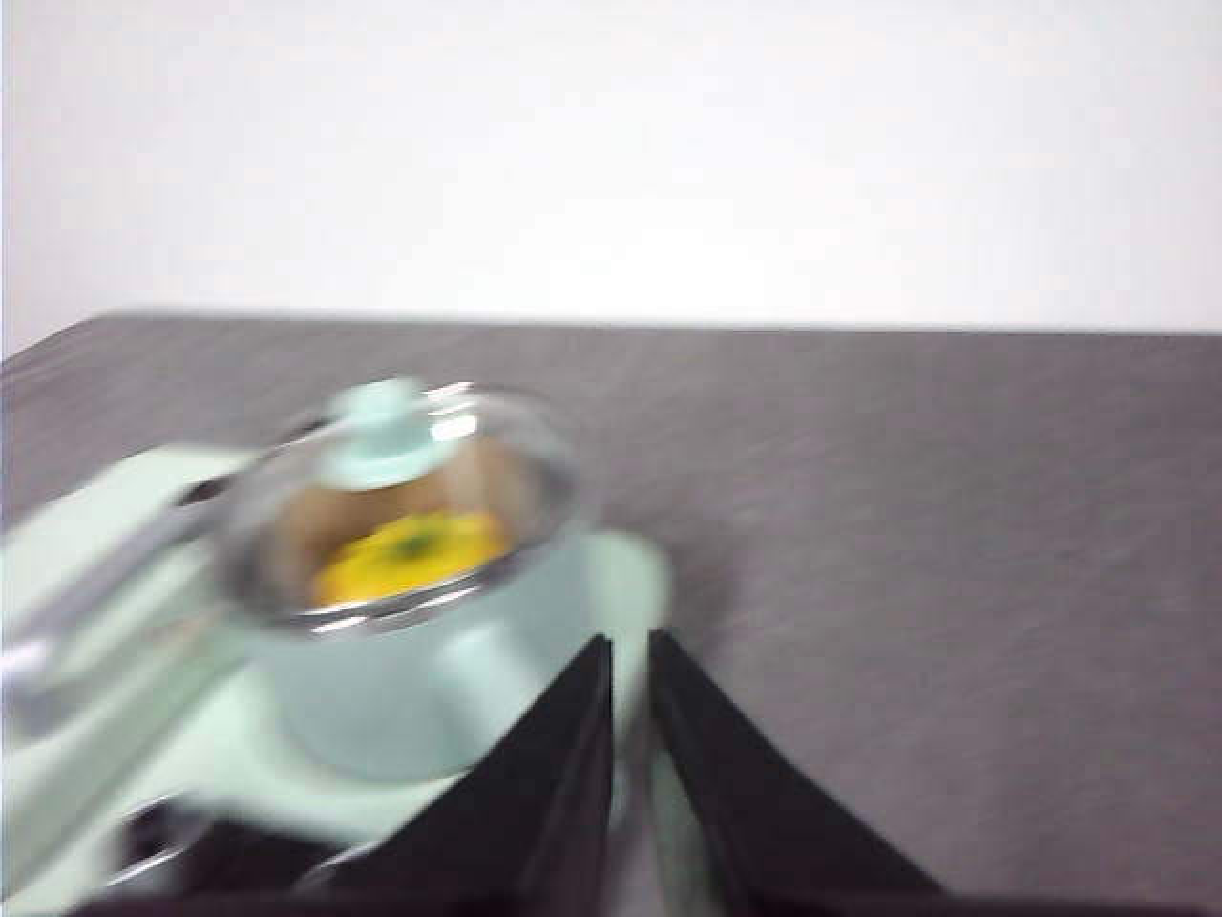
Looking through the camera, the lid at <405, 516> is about 40.6 centimetres away.
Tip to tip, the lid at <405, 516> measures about 14.8 centimetres.
